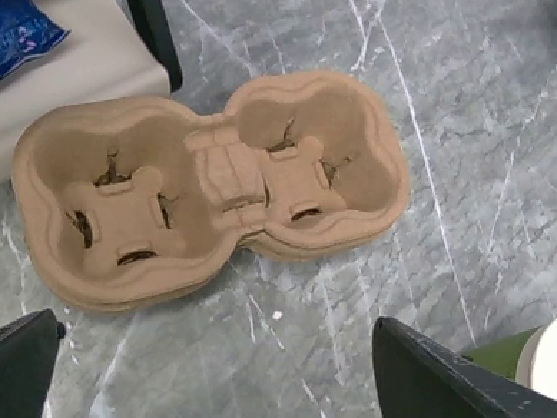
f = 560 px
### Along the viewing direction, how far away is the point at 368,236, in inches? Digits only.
12.6

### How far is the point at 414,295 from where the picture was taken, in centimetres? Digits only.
39.2

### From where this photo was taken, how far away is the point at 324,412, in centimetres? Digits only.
34.2

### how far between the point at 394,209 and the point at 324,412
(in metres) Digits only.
0.132

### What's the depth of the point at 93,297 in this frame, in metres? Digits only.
0.252

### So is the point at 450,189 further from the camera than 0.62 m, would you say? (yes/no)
no

